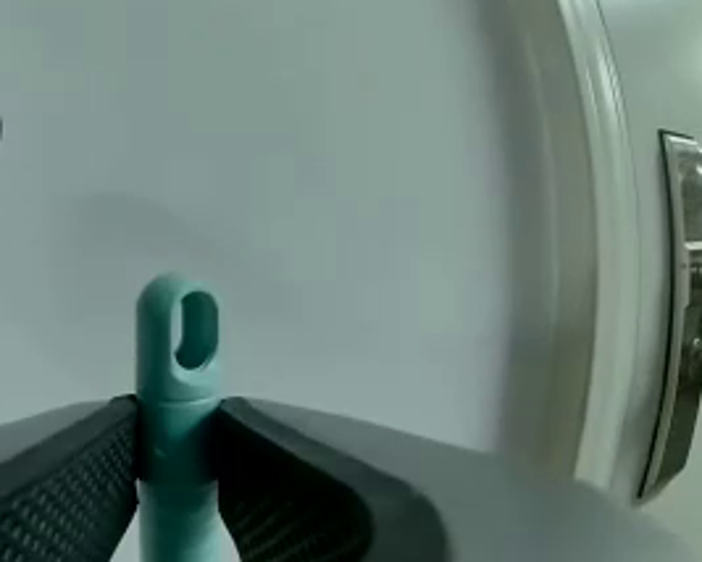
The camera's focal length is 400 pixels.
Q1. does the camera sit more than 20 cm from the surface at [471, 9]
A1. yes

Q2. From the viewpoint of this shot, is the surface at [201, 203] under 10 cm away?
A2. no

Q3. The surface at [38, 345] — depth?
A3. 16.7 cm

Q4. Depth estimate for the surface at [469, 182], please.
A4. 26.2 cm

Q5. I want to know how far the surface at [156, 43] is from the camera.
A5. 17.8 cm

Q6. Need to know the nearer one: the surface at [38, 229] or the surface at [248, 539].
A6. the surface at [248, 539]

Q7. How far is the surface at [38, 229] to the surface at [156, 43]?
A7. 12.8 cm

